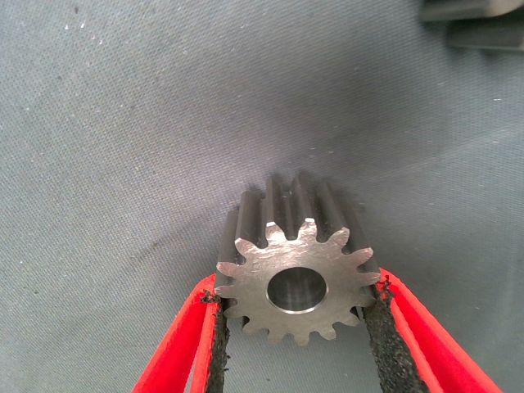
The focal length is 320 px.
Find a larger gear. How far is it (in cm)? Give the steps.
Location: (290, 278)
Edge pixels: (222, 244), (376, 280)
Size in the image = √((376 − 222)² + (280 − 244)²) = 158 px
True size ≈ 3.9 cm
Distance from the camera = focal length × true size / size in the image = 320 × 3.9 / 158 = 7.9 cm
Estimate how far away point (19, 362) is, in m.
0.132
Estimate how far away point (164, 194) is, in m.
0.099
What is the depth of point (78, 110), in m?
0.087
